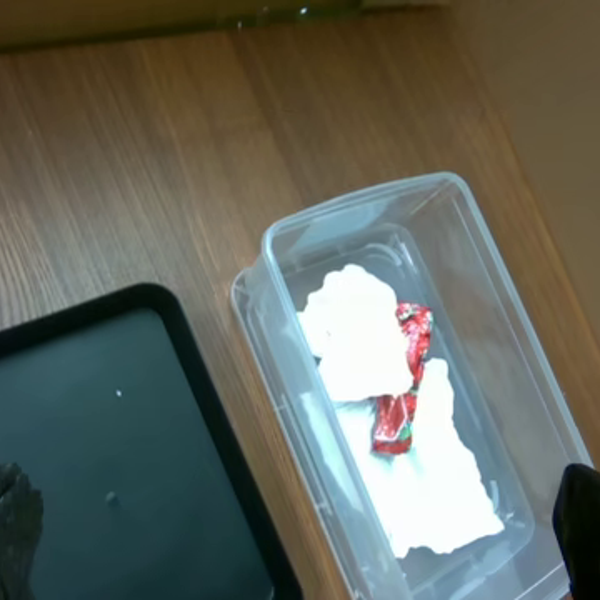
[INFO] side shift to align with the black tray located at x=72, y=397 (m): 0.165 to the left
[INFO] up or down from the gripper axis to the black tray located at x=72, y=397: down
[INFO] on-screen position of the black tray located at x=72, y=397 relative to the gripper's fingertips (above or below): above
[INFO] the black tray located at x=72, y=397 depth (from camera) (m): 0.394
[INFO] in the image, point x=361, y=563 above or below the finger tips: below
